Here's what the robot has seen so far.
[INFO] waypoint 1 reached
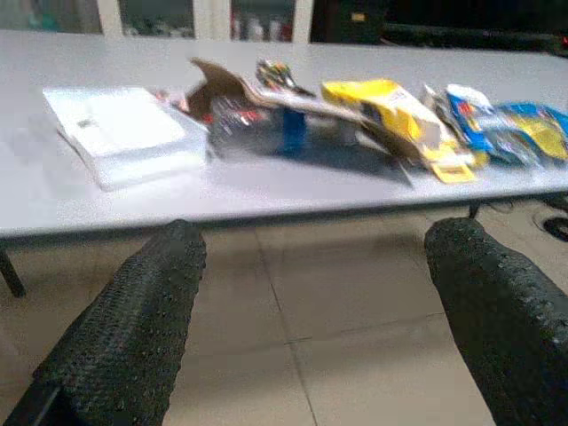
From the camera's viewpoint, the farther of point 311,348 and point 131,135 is point 311,348.
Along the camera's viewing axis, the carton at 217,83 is 13.9 inches out.
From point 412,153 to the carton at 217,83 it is 8.1 inches.
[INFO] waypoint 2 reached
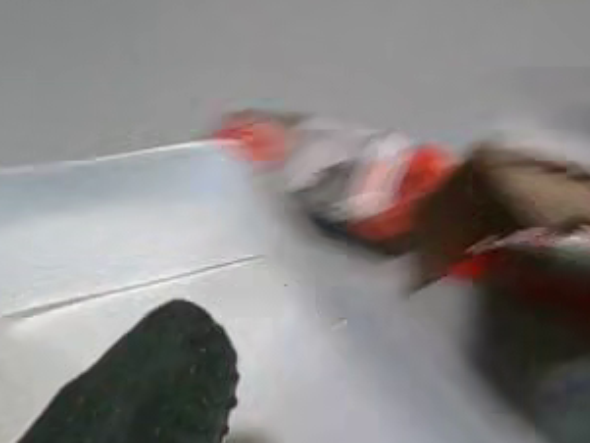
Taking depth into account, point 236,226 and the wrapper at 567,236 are 3.5 inches apart.
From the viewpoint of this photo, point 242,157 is 9.5 inches away.
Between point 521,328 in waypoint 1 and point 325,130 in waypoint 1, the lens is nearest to point 521,328 in waypoint 1.
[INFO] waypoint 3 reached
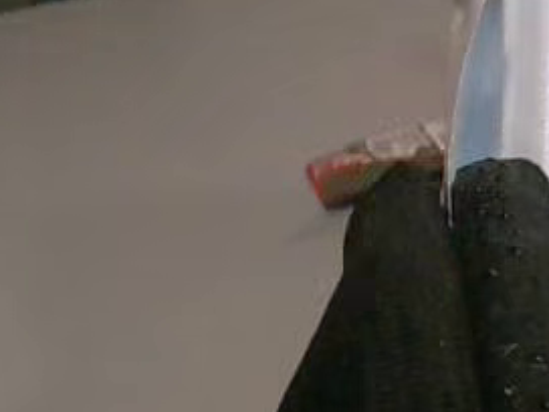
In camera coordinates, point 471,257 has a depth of 3.0 inches.
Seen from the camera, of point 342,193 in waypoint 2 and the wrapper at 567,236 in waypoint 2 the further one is point 342,193 in waypoint 2.
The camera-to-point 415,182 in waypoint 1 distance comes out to 14.2 inches.
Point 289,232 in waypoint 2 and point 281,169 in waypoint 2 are 1.3 inches apart.
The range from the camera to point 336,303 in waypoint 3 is 2.9 inches.
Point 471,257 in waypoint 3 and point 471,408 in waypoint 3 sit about 0.7 inches from each other.
